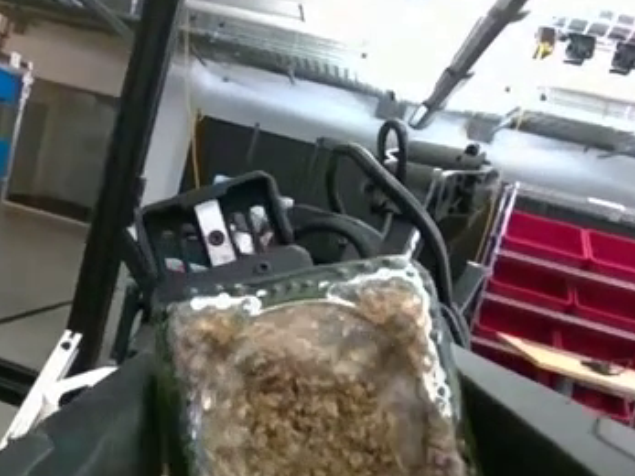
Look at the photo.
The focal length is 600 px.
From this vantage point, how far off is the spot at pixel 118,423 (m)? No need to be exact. 0.07
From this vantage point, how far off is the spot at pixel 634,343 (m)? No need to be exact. 3.99
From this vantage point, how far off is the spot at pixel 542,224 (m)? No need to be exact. 4.09
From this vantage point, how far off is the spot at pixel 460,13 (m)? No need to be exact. 4.03
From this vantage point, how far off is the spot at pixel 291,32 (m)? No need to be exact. 4.63
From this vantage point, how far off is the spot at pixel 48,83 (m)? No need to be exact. 4.75
